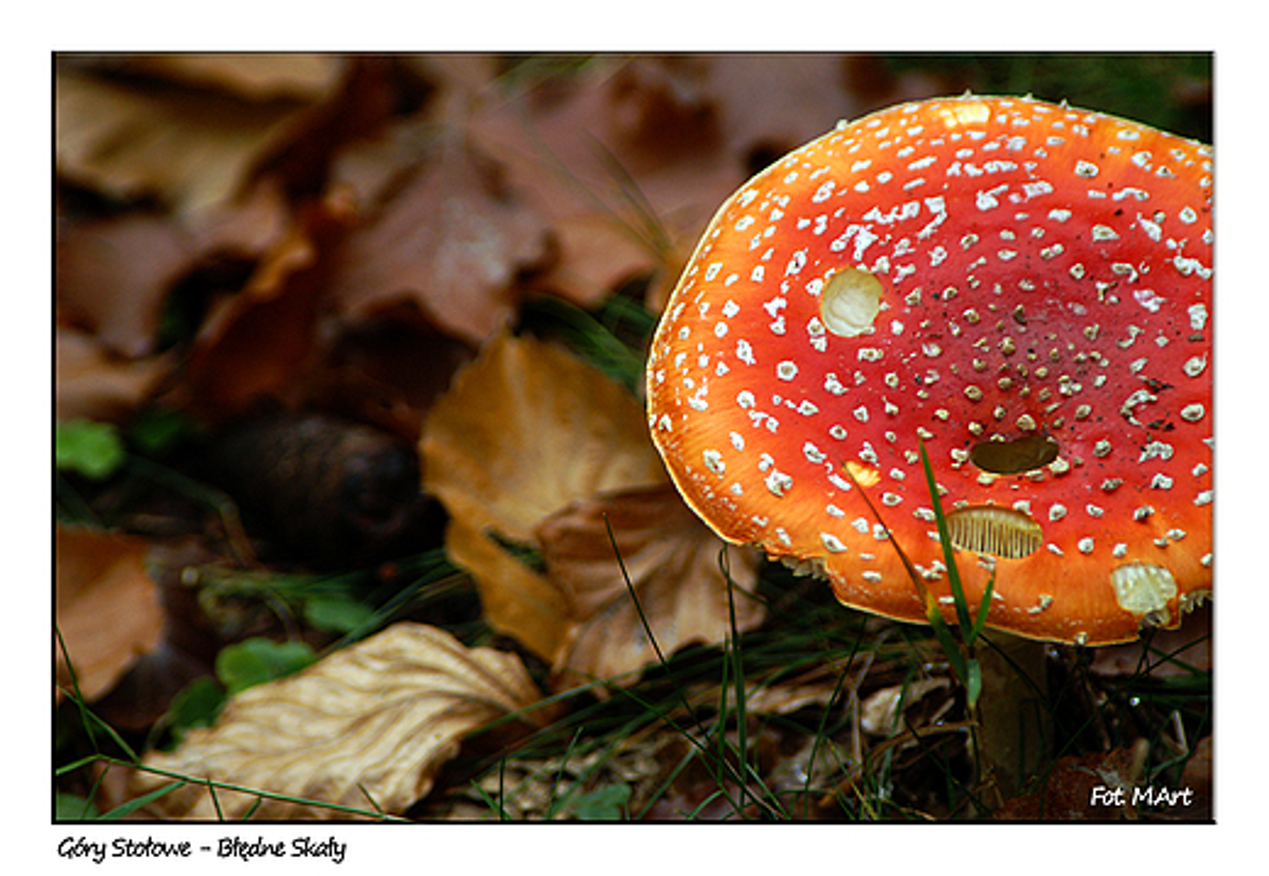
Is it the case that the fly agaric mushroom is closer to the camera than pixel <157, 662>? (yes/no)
Yes
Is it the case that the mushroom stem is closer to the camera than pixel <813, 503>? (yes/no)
No
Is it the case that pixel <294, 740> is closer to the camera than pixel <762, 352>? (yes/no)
No
